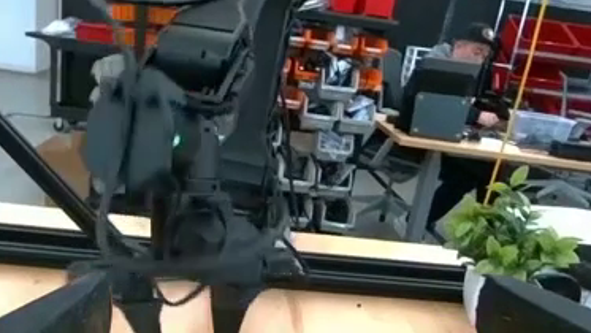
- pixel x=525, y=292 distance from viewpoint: 0.095 meters
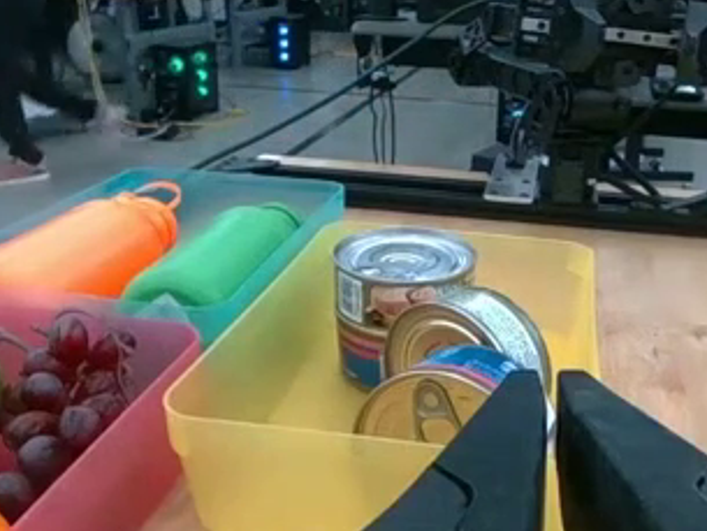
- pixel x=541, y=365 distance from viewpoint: 0.328 meters
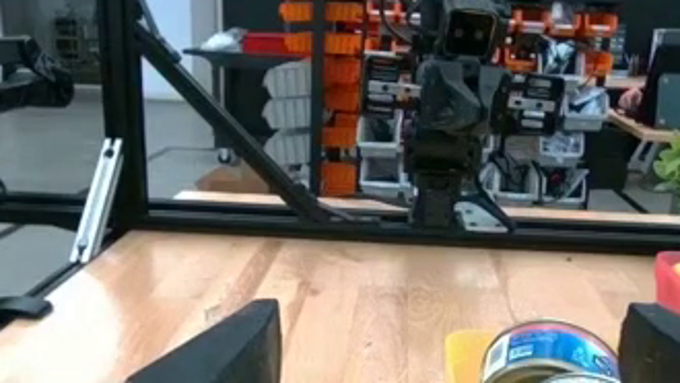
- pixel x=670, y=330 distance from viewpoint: 0.087 meters
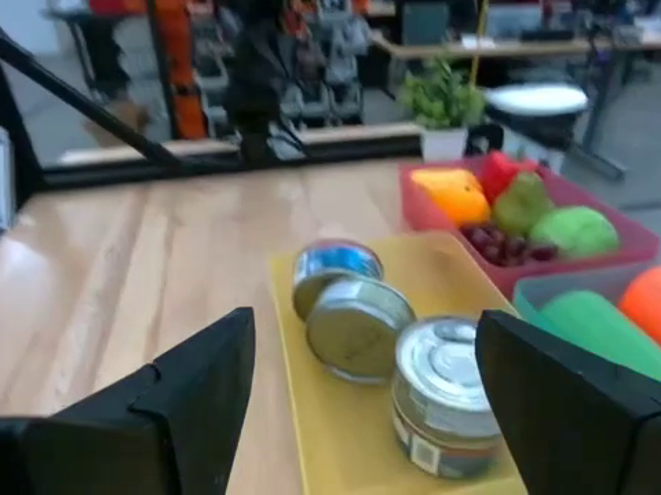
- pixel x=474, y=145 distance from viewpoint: 0.787 meters
